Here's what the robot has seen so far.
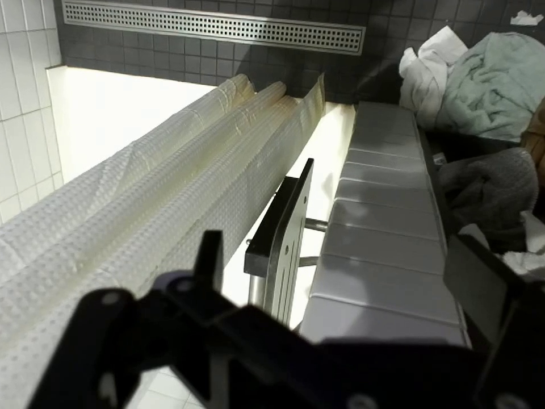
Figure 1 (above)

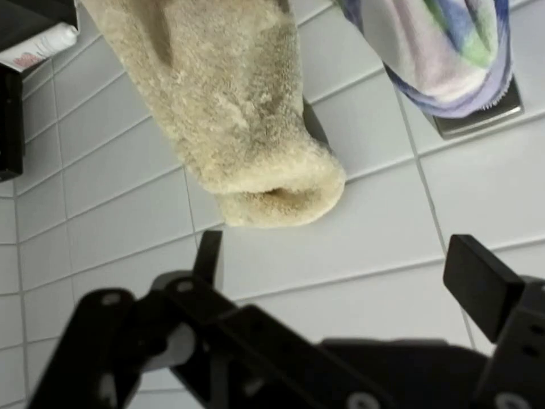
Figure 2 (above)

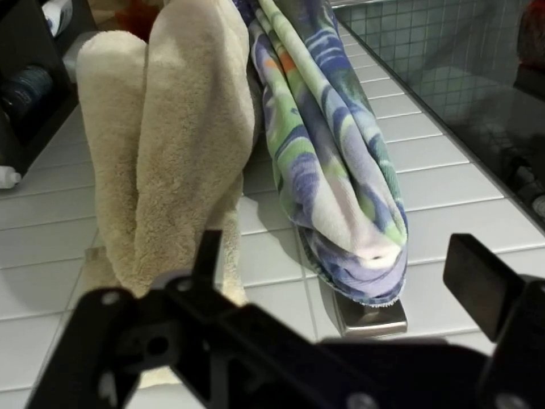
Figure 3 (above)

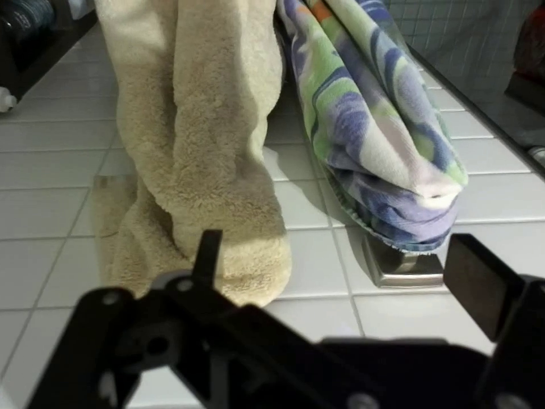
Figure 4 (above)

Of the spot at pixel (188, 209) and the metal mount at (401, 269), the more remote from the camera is the metal mount at (401, 269).
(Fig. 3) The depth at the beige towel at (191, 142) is 14.2 in.
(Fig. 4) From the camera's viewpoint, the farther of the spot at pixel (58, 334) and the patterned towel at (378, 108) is the patterned towel at (378, 108).
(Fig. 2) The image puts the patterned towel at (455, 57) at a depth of 7.9 in.
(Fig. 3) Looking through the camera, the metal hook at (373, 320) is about 12.6 in away.
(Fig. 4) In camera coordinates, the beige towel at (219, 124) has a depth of 11.4 in.
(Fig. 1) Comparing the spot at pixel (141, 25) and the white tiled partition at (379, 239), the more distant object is the spot at pixel (141, 25).
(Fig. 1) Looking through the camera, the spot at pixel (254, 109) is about 36.6 in away.
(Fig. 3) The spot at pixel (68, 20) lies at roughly 35.2 in from the camera.
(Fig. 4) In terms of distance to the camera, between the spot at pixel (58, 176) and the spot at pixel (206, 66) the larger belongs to the spot at pixel (58, 176).
